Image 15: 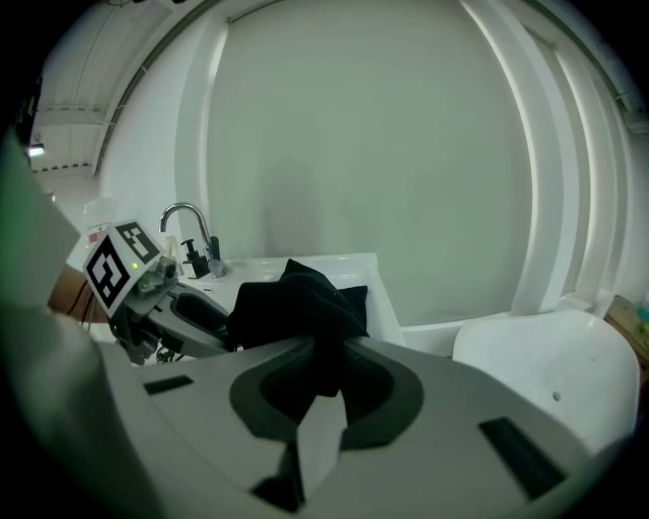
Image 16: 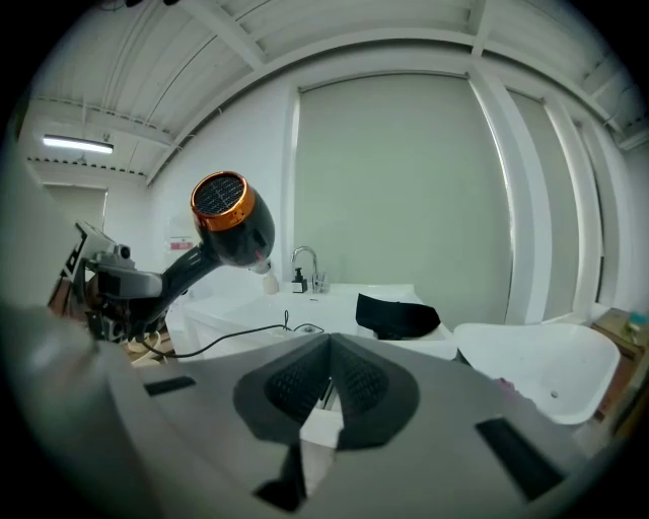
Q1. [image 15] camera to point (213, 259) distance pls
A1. About 16.1 inches.

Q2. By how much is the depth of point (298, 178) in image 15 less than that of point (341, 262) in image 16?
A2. 18.6 inches.

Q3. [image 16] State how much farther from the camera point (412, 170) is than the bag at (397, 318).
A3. About 14.9 inches.

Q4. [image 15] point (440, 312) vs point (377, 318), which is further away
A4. Point (440, 312).

